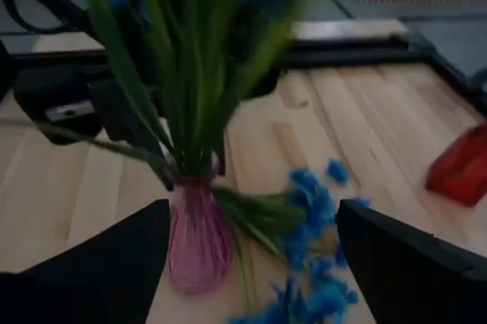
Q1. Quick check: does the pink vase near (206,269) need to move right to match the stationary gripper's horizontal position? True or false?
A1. true

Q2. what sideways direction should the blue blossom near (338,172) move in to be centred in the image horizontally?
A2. left

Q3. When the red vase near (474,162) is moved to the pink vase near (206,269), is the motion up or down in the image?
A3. down

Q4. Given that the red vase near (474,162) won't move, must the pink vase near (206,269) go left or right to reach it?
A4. right

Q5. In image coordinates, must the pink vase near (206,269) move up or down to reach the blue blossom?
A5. up

